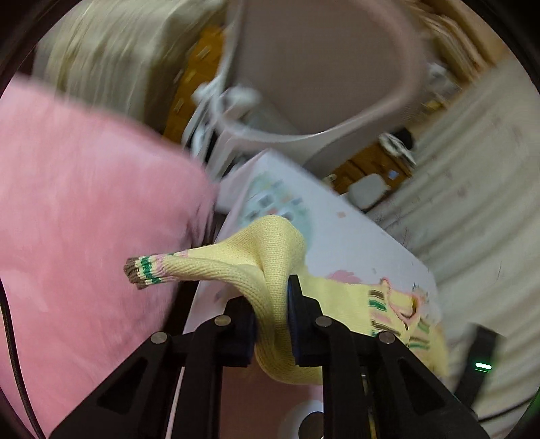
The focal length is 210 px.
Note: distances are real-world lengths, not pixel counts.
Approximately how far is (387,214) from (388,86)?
937mm

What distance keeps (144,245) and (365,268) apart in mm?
325

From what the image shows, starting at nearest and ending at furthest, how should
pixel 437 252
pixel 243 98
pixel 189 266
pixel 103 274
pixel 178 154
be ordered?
pixel 189 266
pixel 103 274
pixel 243 98
pixel 178 154
pixel 437 252

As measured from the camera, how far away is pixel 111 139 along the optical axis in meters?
0.291

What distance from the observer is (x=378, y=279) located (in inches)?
11.48

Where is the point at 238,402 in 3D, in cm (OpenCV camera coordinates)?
(-2.2, 13.1, 11.5)

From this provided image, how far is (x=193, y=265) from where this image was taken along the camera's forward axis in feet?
0.301

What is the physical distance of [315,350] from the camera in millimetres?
65

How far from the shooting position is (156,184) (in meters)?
0.300

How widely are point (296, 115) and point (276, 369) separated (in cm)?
39.0

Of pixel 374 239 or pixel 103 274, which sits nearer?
pixel 103 274

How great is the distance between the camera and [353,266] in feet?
0.889

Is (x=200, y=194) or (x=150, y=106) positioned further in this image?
(x=150, y=106)

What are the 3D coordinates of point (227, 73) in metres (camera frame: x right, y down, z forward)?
(-0.098, -0.371, 0.386)

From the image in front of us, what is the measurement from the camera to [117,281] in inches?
8.26

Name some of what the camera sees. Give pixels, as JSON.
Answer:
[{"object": "fluffy pink blanket", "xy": [84, 202]}, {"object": "striped cuff", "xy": [142, 273]}, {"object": "pale curtain", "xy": [472, 169]}]

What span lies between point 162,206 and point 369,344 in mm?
316

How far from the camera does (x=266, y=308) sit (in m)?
0.092
